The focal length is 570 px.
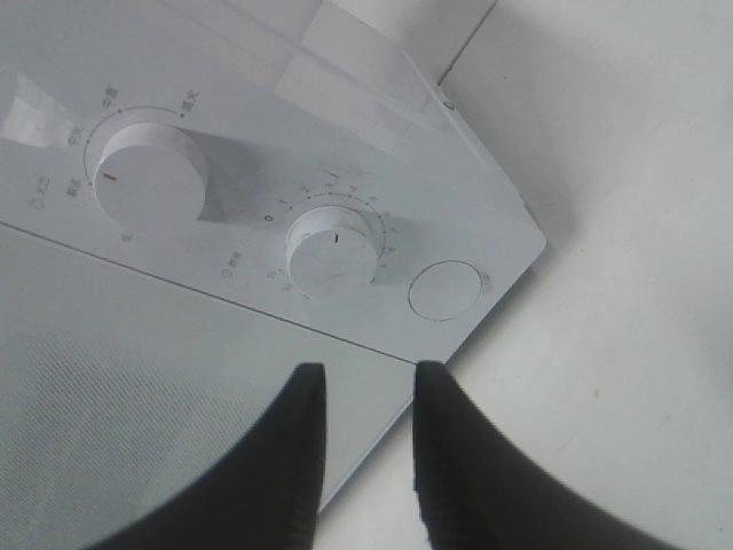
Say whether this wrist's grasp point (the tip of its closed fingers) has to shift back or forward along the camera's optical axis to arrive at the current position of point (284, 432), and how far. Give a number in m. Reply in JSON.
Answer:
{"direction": "back", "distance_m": 0.034}

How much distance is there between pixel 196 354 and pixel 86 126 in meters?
0.11

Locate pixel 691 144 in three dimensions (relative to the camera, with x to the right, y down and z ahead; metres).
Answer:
(0.132, -0.045, 0.235)

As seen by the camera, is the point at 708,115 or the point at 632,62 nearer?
the point at 708,115

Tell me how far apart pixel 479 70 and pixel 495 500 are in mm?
385

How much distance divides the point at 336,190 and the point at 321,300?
47 millimetres

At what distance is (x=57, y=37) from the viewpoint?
0.603ft

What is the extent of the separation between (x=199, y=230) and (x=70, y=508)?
191 millimetres

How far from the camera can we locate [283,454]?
0.08 meters

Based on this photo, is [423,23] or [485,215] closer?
[485,215]

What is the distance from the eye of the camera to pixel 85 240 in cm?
22.4

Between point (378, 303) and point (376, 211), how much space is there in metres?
0.05

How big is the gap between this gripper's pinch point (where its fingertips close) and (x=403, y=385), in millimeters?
179

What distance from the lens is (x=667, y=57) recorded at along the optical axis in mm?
267

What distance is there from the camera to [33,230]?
219mm

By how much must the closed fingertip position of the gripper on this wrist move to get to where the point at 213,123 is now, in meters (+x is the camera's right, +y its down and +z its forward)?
(-0.055, -0.078, 0.084)

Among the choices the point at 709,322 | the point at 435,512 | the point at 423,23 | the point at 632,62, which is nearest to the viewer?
the point at 435,512

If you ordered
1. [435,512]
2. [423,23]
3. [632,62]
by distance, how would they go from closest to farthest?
[435,512]
[632,62]
[423,23]

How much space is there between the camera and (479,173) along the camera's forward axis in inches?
11.50

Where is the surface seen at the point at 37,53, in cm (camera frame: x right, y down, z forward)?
(-10.6, -6.5, 18.5)

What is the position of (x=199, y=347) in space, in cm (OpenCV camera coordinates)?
(-7.7, 4.3, 26.3)

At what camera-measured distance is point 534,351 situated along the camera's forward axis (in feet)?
0.86

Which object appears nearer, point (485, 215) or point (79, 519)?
point (485, 215)

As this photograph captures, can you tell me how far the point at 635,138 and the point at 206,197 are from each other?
0.627 ft

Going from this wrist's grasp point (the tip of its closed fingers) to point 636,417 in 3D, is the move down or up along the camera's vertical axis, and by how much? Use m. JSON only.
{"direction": "down", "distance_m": 0.027}

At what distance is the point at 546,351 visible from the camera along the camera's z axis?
0.26 meters

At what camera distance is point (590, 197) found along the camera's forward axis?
0.27 m
